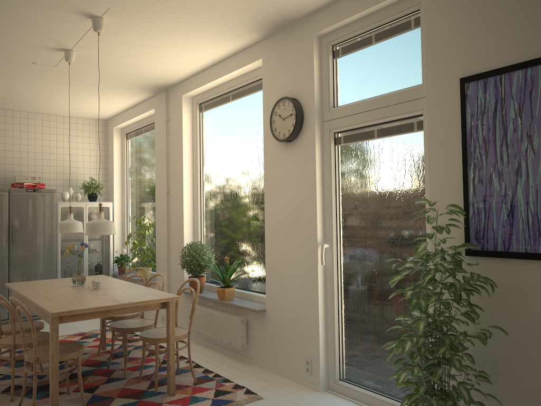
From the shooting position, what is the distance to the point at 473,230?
2577 mm

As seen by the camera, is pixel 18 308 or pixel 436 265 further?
pixel 18 308

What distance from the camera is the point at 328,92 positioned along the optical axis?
3.63 meters

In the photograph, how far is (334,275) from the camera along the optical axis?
141 inches

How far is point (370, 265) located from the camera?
3327 mm

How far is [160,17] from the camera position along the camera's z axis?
3.64 meters

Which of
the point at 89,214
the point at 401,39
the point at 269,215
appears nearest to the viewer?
the point at 401,39

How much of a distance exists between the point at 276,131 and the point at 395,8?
4.32 ft

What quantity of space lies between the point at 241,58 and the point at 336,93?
1.27 m

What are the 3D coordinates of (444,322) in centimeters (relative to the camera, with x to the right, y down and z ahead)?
(88, 63, 238)

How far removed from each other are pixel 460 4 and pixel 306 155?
4.95 ft

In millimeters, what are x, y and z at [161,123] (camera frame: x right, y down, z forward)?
(-1364, -945, 5859)

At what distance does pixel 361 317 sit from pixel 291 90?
1.87 m

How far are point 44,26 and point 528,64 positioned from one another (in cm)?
351

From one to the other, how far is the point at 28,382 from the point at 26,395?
1.06ft

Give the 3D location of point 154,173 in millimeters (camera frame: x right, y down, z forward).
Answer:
(-1594, -356, 6441)

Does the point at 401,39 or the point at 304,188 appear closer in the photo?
the point at 401,39

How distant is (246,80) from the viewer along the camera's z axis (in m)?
4.62

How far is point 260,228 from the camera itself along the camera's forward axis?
14.7 feet

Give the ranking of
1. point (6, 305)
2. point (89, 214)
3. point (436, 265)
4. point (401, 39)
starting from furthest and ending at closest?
point (89, 214) > point (6, 305) > point (401, 39) > point (436, 265)

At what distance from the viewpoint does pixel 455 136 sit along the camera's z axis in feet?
8.82

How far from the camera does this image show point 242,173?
15.5ft

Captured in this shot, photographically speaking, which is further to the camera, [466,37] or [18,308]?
[18,308]
